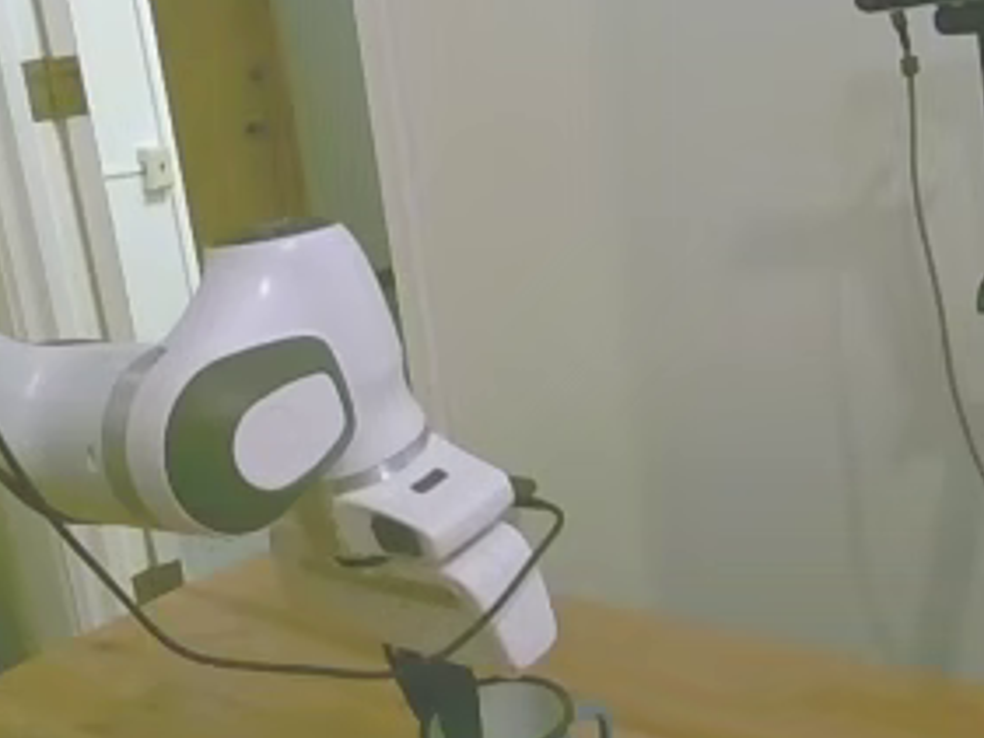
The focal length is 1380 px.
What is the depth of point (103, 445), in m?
0.650
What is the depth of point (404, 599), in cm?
76.1
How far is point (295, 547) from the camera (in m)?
0.822
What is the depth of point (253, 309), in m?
0.664
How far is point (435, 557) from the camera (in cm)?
69.6
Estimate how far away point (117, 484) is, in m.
0.652
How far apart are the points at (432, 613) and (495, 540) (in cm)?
6.3
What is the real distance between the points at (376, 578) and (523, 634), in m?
0.102
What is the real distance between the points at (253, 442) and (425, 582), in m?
0.153
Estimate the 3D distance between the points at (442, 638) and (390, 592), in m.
0.041
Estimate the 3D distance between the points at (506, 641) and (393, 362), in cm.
15.7
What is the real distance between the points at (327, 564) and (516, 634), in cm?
14.4
